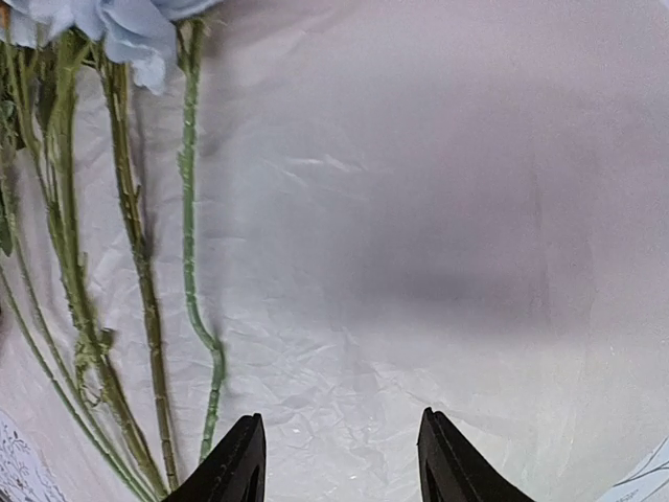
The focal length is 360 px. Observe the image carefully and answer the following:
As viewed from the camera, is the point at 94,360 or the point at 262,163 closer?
the point at 262,163

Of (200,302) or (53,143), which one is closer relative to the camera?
(200,302)

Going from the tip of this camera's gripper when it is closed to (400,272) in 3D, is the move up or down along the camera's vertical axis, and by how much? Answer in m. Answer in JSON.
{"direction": "up", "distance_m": 0.043}

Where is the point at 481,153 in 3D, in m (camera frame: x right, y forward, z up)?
(0.058, 0.130, 0.038)

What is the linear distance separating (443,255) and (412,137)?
0.049 meters

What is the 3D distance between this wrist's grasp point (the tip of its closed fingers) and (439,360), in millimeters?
60

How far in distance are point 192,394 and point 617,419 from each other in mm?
211

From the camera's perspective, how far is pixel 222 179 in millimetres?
154

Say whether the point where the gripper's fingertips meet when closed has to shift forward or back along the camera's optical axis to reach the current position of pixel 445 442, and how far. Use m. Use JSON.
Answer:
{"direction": "back", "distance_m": 0.019}

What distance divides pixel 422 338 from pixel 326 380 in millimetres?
45

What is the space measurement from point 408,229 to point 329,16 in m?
0.105

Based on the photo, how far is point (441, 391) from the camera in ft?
0.448

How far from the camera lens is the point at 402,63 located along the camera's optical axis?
0.445 feet

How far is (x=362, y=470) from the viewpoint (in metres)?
0.145

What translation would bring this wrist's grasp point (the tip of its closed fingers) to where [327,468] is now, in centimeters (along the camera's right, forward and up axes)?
(-0.6, 5.5, -5.2)

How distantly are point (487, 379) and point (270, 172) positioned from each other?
0.127 metres

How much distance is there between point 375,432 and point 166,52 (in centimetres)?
18.3

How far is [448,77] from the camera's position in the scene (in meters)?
0.132

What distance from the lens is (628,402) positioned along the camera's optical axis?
0.383 ft

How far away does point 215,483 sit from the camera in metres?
0.060

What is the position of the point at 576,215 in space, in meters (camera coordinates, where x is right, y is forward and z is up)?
(0.098, 0.123, 0.014)

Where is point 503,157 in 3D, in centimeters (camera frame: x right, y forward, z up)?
(6.7, 12.9, 3.7)

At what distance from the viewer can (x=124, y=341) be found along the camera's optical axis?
0.172 meters

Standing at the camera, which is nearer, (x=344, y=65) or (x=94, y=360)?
(x=344, y=65)

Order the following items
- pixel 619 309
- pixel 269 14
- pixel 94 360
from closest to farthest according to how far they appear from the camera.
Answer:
pixel 619 309 < pixel 269 14 < pixel 94 360

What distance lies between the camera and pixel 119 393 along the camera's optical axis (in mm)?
175

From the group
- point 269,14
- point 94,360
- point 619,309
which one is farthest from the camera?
point 94,360
